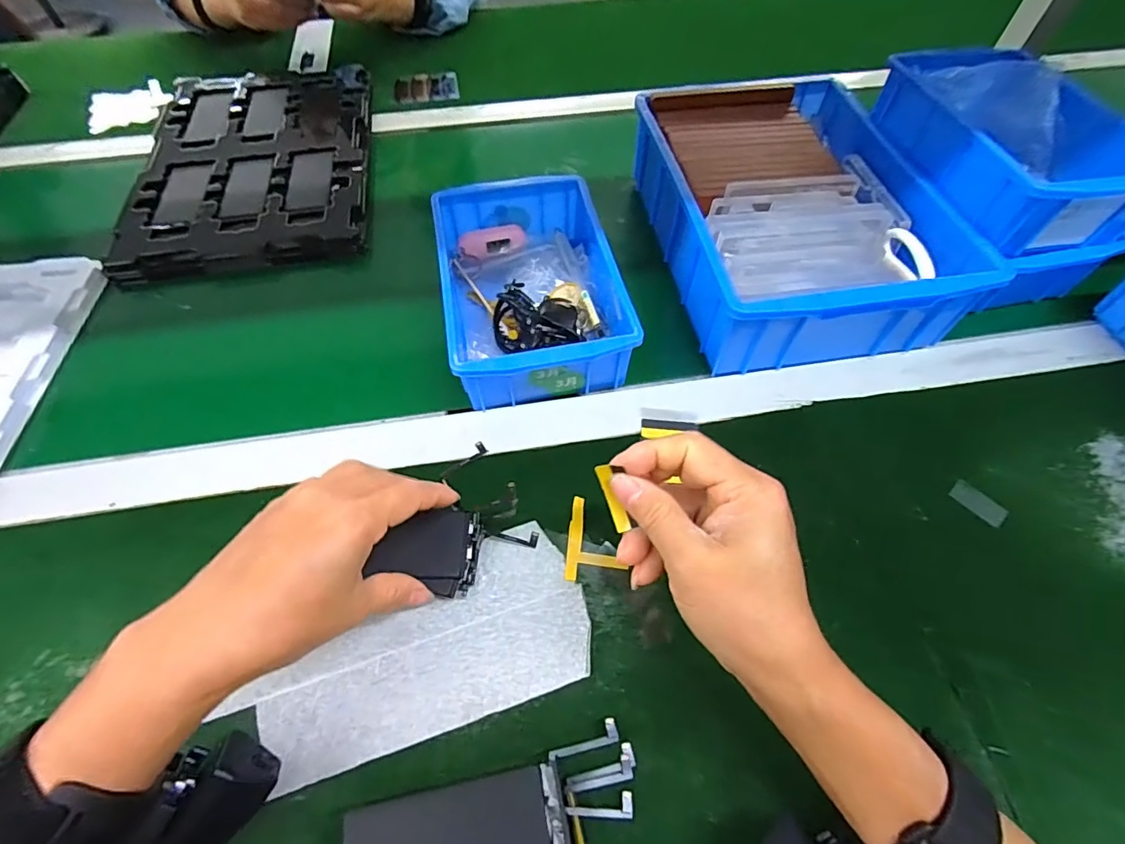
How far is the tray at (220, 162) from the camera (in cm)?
55.7
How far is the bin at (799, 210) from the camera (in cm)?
44.8
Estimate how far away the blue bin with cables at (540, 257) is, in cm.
42.0
